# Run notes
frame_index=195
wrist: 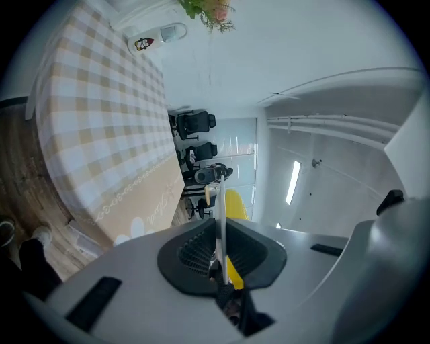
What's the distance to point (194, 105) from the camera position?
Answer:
6.0 feet
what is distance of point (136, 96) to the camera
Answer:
0.9 feet
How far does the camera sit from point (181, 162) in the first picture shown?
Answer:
8.5 feet
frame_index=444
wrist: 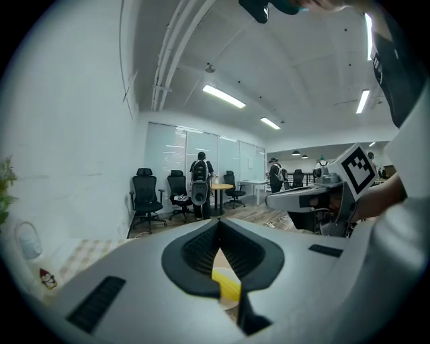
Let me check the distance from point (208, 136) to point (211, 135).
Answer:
0.4 feet
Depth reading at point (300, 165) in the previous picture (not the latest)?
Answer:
6.0 feet
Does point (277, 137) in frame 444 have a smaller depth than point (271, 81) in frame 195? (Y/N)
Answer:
N
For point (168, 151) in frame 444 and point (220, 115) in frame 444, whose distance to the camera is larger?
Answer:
Point (220, 115) in frame 444
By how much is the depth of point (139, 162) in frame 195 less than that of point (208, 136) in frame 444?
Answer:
9.5 feet
